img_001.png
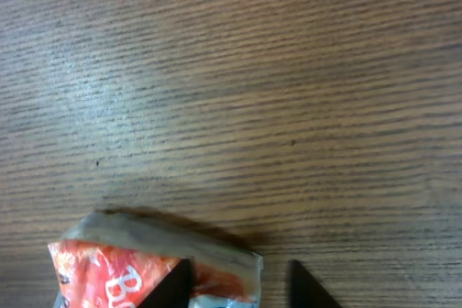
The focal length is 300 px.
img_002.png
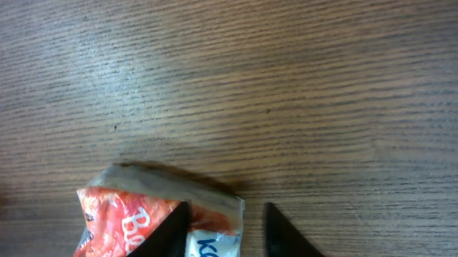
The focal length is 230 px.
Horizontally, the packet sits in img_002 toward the left.
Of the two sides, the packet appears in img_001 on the left.
